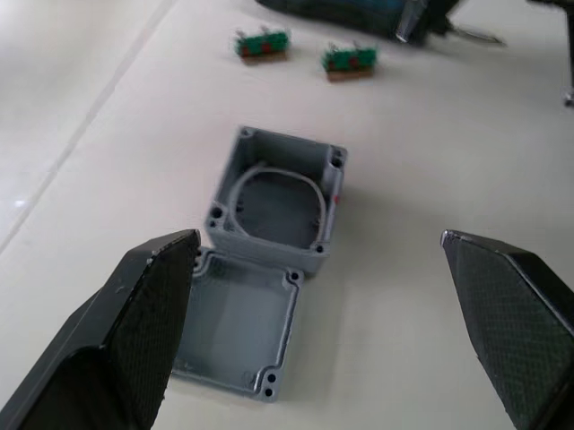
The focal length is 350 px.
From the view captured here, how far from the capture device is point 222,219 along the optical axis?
0.21 meters

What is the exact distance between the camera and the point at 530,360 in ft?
0.21

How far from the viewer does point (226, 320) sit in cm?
22.2

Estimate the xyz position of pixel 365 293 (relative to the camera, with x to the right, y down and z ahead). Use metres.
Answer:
(0.051, 0.052, 0.231)

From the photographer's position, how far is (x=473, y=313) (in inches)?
3.31

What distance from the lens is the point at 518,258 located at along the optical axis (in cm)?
7.2

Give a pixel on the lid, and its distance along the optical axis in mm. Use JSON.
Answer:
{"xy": [237, 331], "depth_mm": 219}

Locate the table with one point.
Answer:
(430, 180)

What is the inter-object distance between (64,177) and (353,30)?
294 mm

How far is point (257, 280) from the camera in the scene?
234mm

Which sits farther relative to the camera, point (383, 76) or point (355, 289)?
point (383, 76)

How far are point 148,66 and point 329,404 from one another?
31.3 cm

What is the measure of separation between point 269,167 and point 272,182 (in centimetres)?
1.1

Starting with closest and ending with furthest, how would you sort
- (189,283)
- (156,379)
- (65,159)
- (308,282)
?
(156,379), (189,283), (308,282), (65,159)

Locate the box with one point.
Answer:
(277,202)

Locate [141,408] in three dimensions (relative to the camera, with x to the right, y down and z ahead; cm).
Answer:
(-2.7, 3.6, 6.4)

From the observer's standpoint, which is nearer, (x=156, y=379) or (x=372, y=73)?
(x=156, y=379)

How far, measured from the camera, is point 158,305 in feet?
0.23

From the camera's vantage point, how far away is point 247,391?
0.20 metres

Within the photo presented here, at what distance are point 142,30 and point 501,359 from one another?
391mm
